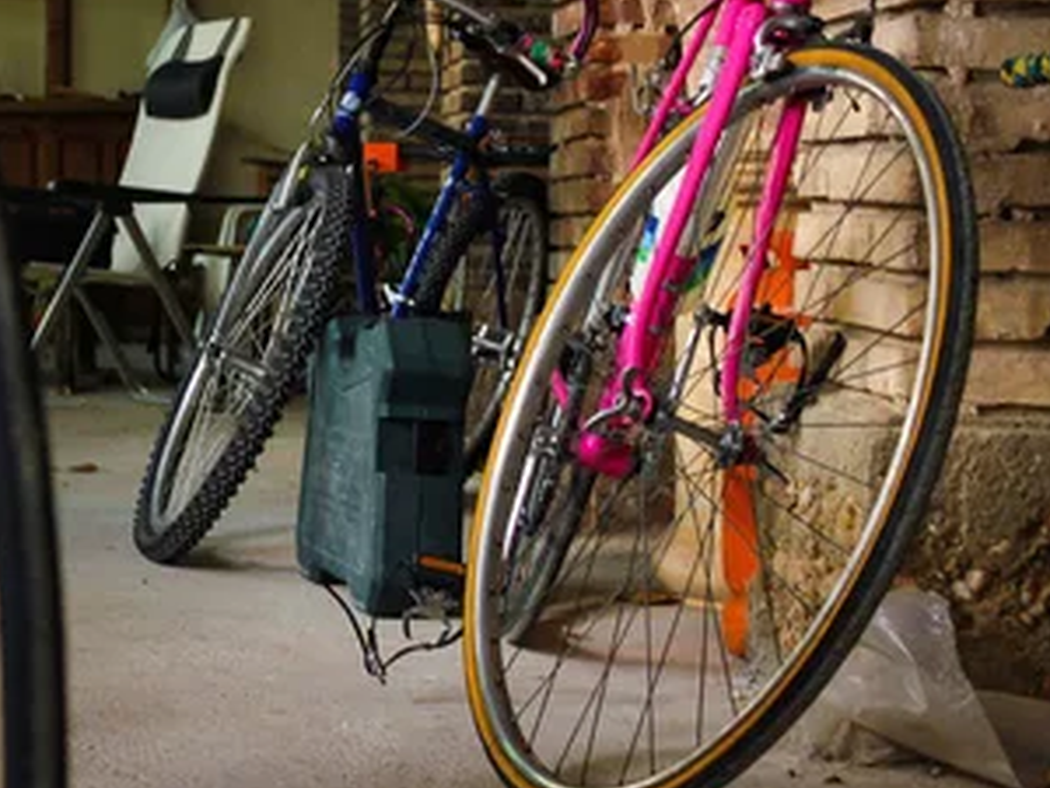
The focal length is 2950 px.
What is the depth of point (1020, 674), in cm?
238.4
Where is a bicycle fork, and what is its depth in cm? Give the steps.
Location: (687, 260)
Edges: (614, 478), (764, 15)
Size in the image = sqrt((764 - 614)**2 + (478 - 15)**2) = 487 px
True size ~ 35.5 cm
Distance = focal length * true size / size in the image = 2950 * 35.5 / 487 = 215.0 cm
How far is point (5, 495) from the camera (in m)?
1.28
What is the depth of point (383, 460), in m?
2.75
